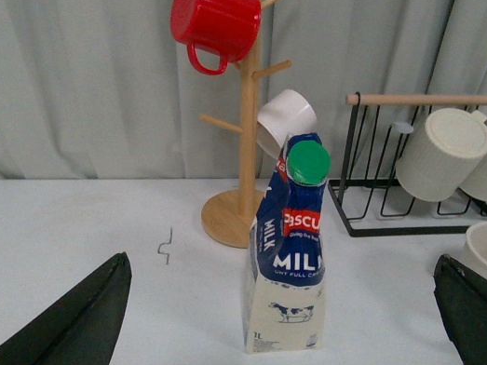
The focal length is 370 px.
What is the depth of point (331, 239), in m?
0.504
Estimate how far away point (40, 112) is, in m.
0.526
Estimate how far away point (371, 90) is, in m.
0.549
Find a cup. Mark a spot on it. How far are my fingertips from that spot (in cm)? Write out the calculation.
Where the fingertips would meet: pixel (274, 257), depth ≈ 10.2 cm
Cup: pixel (216, 15), depth ≈ 34.7 cm
Forward = object depth - fingertip depth = 34.7 - 10.2 = 24.5 cm
Right of the fingertips ≈ -3.3 cm
Down from the fingertips ≈ -17.5 cm
Total distance = √(forward² + right² + down²) = √(24.5² + (-3.3)² + (-17.5)²) = 30.3 cm
